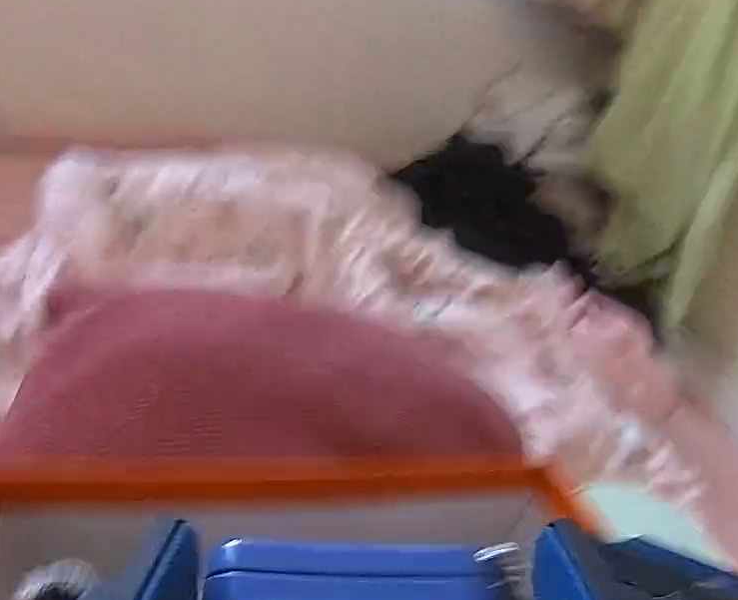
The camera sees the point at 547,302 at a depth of 75cm.
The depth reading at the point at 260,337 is 35cm.
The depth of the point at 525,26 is 123cm.
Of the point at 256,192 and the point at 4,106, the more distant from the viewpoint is the point at 4,106.
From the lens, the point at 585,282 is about 105cm away.
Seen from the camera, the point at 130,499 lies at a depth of 21cm.
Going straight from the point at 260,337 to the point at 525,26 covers 116cm.
